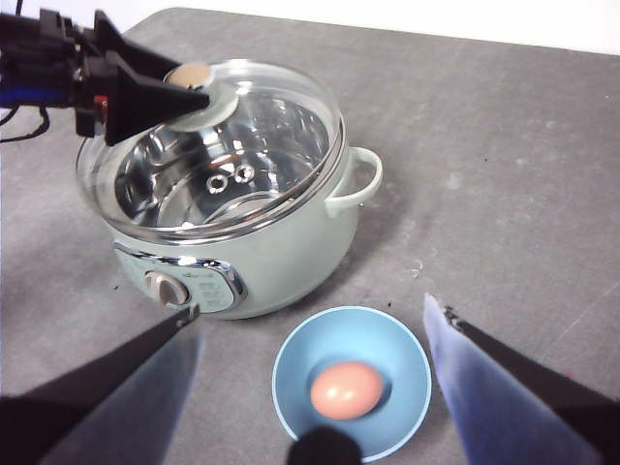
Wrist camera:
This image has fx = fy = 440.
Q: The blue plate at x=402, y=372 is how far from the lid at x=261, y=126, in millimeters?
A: roughly 285 millimeters
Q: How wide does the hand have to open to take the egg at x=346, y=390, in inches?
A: Somewhere near 2.3 inches.
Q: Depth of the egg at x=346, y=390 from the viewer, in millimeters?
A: 341 millimeters.
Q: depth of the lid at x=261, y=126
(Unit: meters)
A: Roughly 0.468 meters.
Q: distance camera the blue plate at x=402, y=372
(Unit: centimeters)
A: Depth: 36.2 centimeters.
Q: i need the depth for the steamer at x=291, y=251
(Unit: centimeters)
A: 36.4 centimeters or so.
